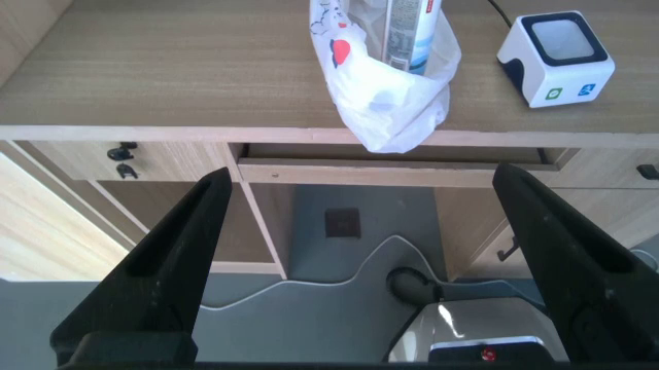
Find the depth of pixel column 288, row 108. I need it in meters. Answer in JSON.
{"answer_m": 0.430}
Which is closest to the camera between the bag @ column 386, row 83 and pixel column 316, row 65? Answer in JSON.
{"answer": "bag @ column 386, row 83"}
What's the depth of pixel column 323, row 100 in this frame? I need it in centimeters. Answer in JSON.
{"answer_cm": 43.8}
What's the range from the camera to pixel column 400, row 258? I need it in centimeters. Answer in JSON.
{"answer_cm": 101.8}
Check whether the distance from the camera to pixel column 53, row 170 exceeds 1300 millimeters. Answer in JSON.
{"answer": false}
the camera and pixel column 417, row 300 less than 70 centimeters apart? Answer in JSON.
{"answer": false}
